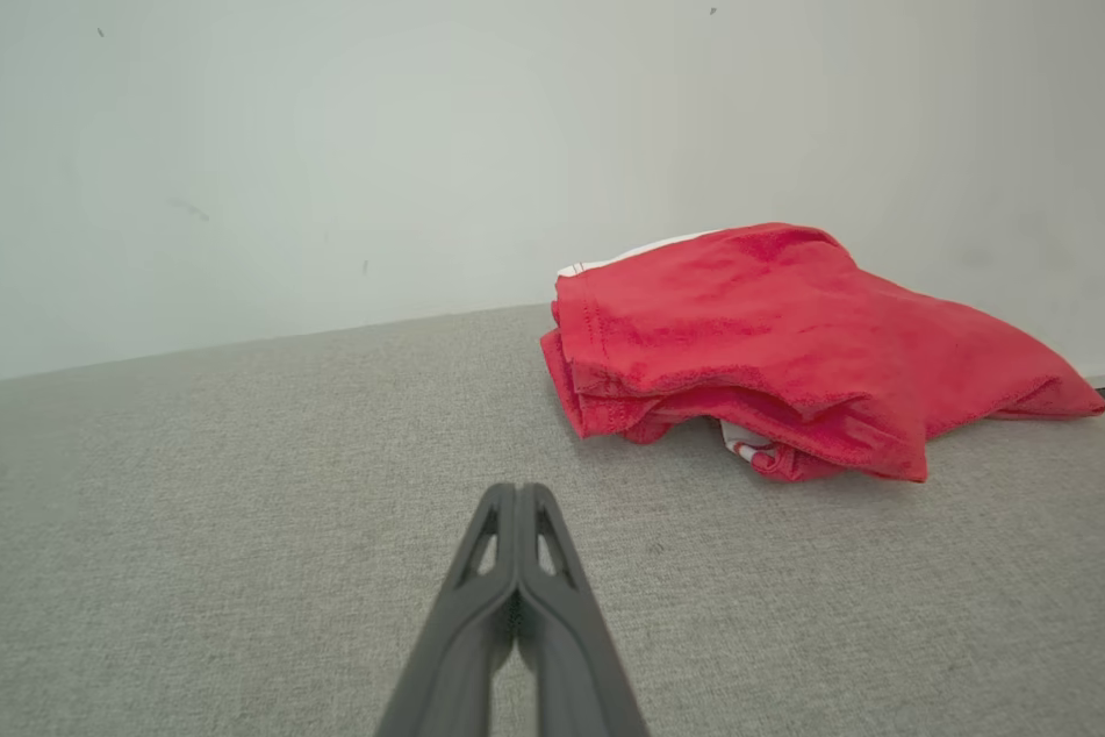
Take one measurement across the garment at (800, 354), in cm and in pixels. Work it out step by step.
Actual size: about 26.3 cm
Edges: (556, 301), (1080, 416)
Apparent size = sqrt((1080 - 556)^2 + (416 - 301)^2) = 536 px
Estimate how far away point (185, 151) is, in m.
0.548
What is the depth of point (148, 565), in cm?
23.5
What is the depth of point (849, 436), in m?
0.214
